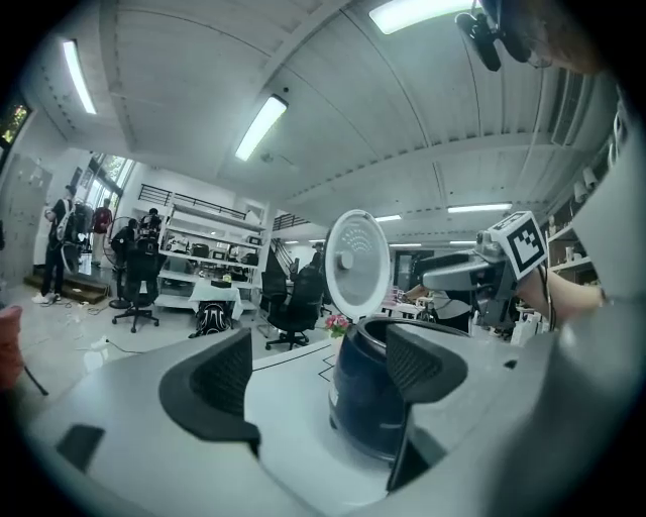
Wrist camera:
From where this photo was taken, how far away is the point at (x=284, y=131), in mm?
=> about 1771 mm
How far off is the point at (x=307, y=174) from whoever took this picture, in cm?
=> about 281.9 cm
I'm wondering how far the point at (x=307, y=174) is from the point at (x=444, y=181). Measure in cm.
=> about 263.9 cm
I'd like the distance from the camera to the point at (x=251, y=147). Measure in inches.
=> about 65.3 in
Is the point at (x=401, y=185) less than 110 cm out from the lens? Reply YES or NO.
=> NO
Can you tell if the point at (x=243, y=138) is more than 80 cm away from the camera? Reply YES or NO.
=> YES
